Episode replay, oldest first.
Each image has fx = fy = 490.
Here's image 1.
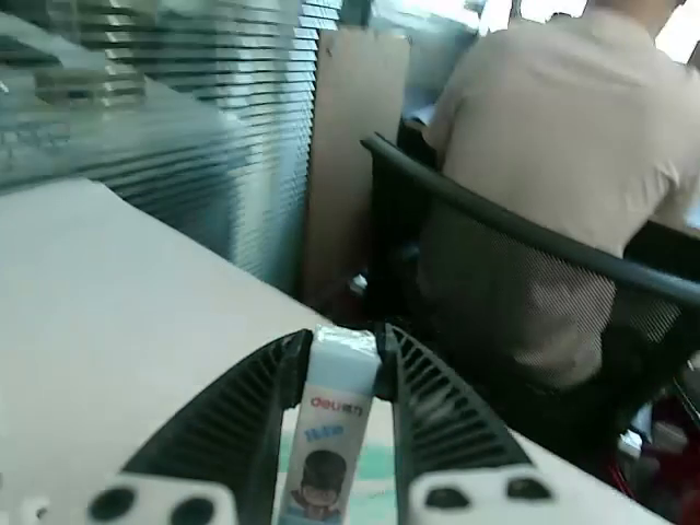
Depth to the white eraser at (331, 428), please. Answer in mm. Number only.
132
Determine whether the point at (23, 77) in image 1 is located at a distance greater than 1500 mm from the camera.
No.
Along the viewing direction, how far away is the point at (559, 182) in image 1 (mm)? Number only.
740
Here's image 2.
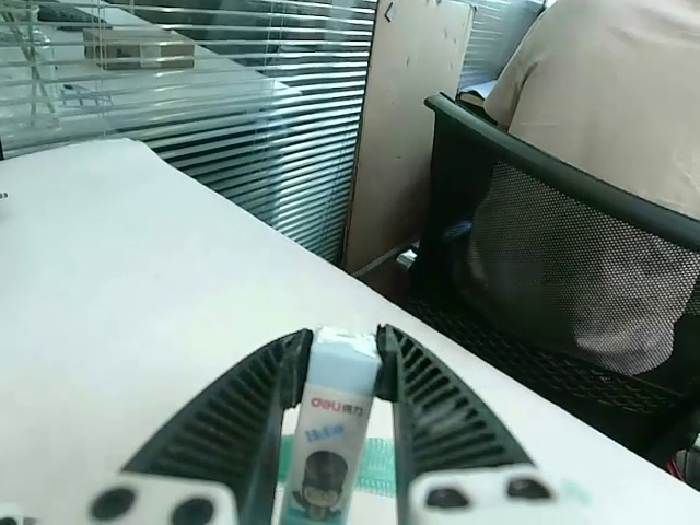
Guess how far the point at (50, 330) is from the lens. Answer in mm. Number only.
420
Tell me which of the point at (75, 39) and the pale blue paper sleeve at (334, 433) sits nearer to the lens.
pale blue paper sleeve at (334, 433)
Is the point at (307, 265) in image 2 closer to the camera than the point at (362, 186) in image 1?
Yes.
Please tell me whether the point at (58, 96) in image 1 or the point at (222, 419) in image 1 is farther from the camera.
point at (58, 96) in image 1
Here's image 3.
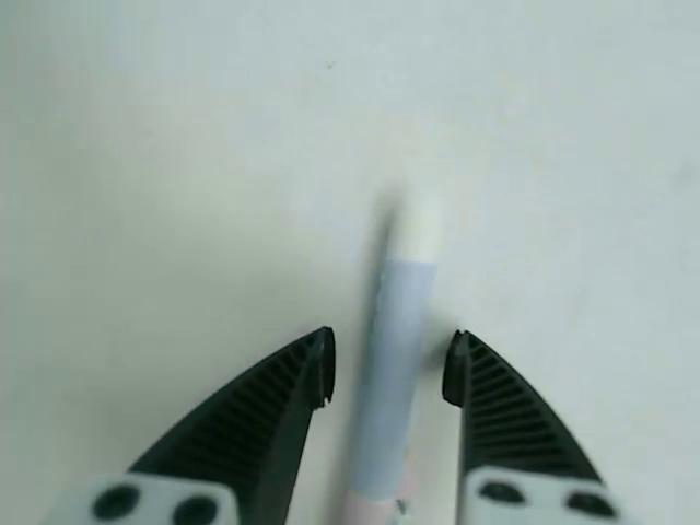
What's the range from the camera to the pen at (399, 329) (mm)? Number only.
140
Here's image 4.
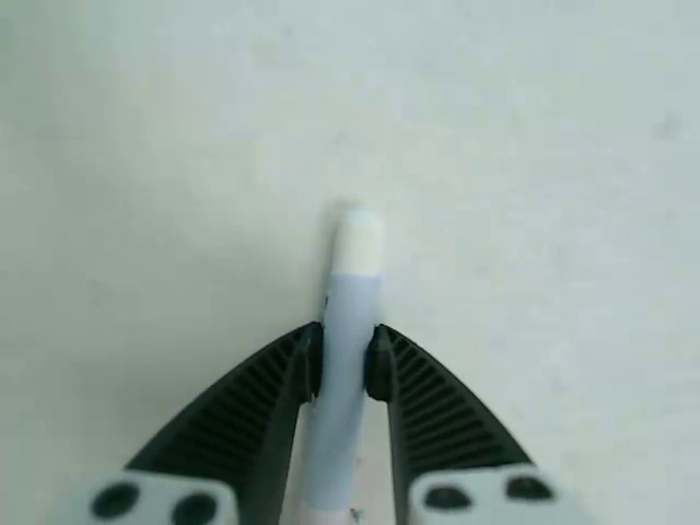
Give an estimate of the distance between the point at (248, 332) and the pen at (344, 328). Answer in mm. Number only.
25
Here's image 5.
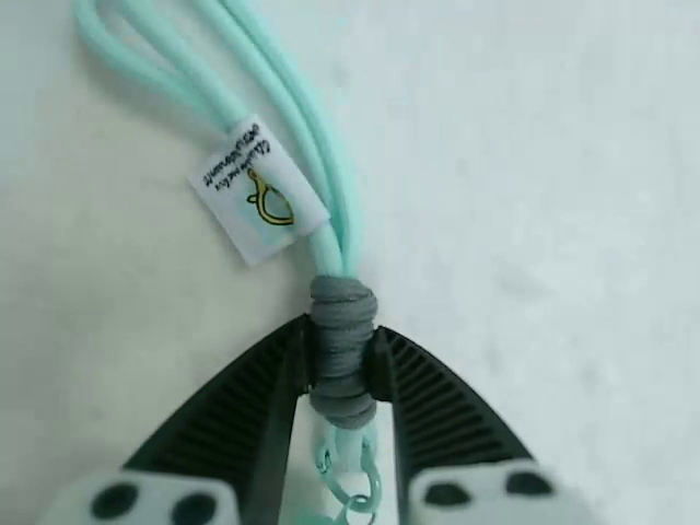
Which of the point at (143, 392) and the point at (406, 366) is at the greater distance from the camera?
point at (143, 392)
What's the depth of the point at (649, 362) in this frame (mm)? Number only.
154
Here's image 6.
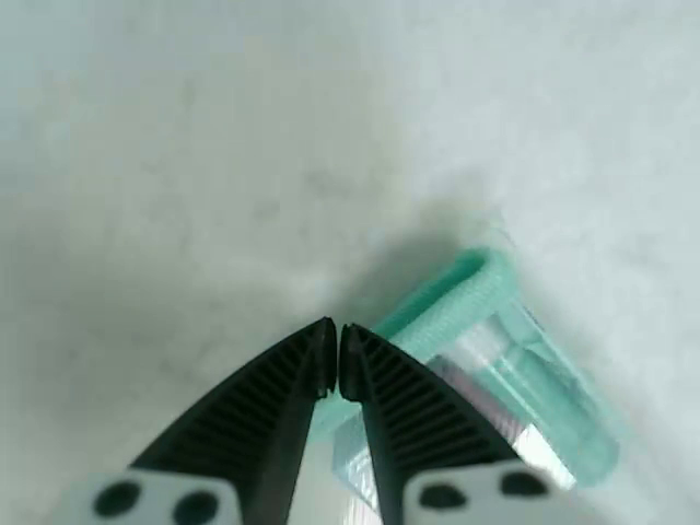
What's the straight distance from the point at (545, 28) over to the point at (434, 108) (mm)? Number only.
37
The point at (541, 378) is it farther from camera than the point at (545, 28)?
Yes.
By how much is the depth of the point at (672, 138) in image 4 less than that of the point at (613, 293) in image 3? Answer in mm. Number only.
20
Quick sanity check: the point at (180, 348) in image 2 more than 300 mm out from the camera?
Yes.
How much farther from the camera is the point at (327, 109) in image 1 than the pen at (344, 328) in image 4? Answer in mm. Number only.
1046
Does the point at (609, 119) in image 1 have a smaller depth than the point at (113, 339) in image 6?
No.
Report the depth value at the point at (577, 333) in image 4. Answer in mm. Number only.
133
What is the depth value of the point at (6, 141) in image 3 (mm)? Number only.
134
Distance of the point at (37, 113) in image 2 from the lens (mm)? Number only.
681
